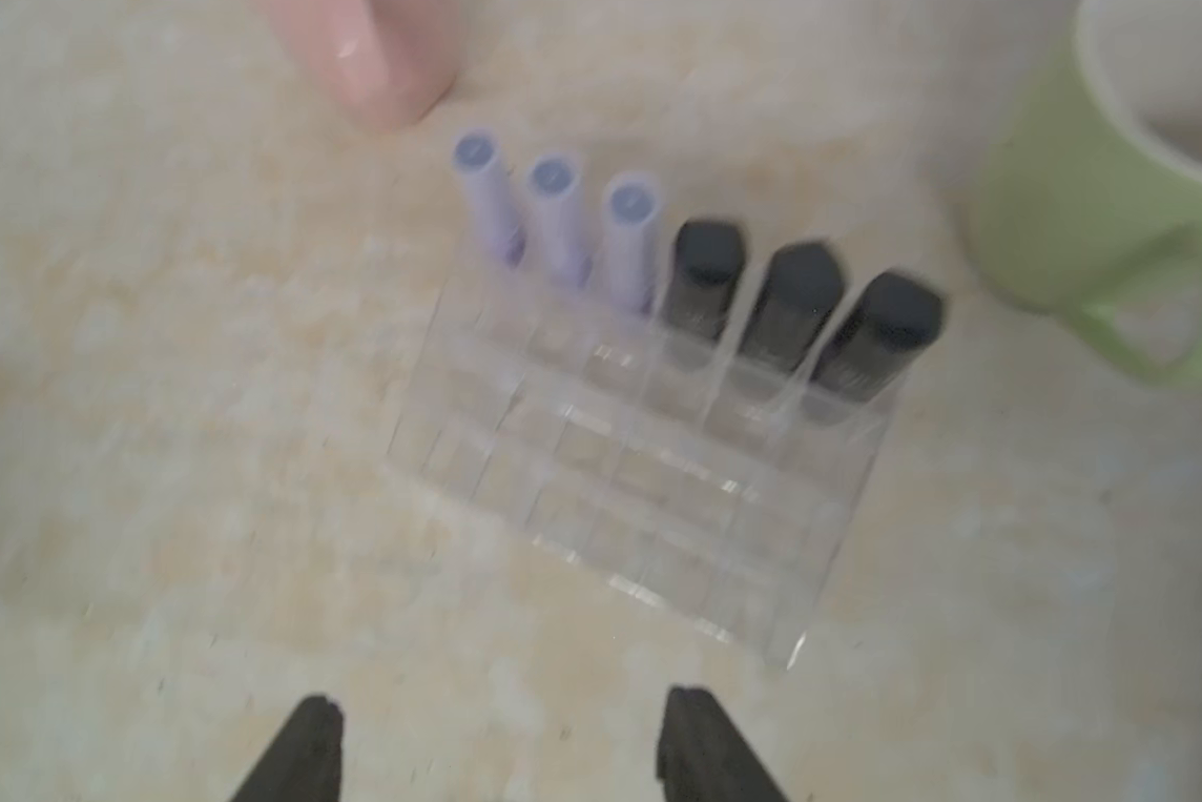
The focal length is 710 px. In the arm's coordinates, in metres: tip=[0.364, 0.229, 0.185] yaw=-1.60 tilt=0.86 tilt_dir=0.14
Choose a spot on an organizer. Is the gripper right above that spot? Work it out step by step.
Organizer: pixel (647, 505)
Where the gripper would land: (594, 648)
Error right in the image ≈ 0.022 m
Error up in the image ≈ 0.046 m
Image right, in the arm's axes = (cos(yaw), sin(yaw)) = (cos(-1.60), sin(-1.60)) = (-0.029, -1.000)
Image up, in the arm's axes = (-sin(yaw), cos(yaw)) = (1.000, -0.029)
Move = error right × image right + error up × image up = 0.022 × (-0.029, -1.000) + 0.046 × (1.000, -0.029) = (0.045, -0.023) m
Target = tip + move = (0.364, 0.229) + (0.045, -0.023) = (0.409, 0.206) m
Distance to move = √(0.045² + (-0.023)²) = 0.051 m
Lined up (within 0.02 m)? 0.051 ≥ 0.02, so no
